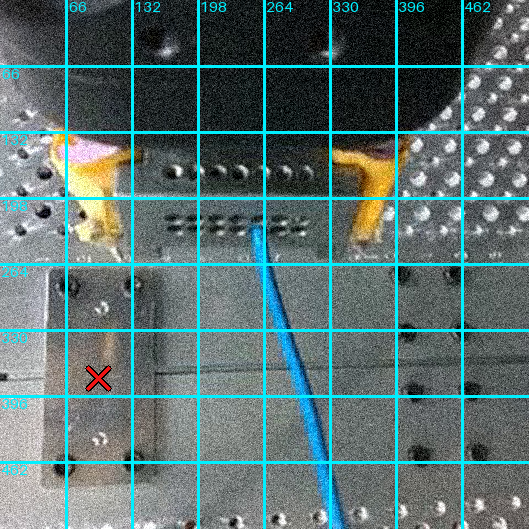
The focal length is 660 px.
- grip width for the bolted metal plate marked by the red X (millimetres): 54
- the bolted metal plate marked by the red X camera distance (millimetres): 333
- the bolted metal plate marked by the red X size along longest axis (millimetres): 107
